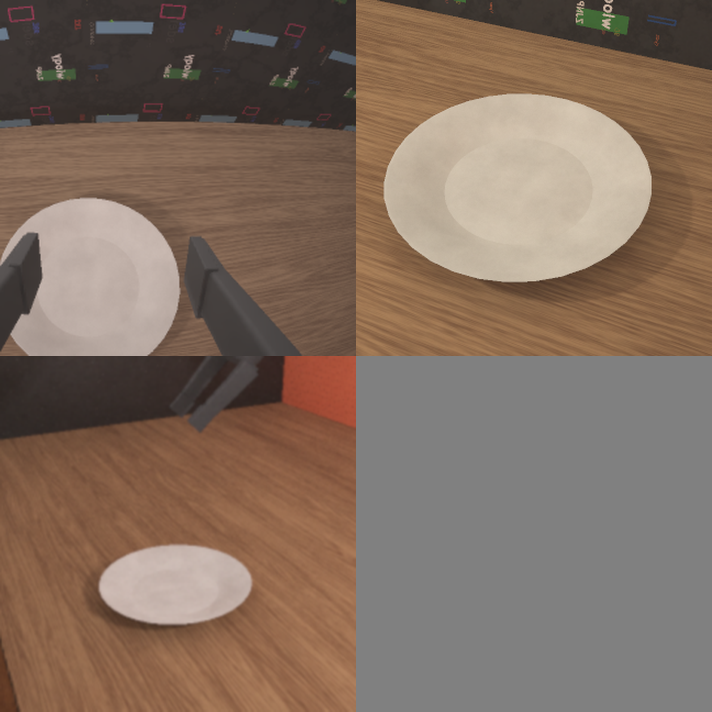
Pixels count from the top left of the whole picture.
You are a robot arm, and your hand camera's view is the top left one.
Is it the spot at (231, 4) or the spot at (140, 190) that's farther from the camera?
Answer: The spot at (231, 4) is further.
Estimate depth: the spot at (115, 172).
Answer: 479 mm, roughly.
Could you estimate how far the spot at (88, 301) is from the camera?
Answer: Somewhere near 371 mm.
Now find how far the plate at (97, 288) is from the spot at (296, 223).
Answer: Straight line: 348 mm.
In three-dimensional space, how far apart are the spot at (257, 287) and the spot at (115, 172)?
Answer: 284 mm
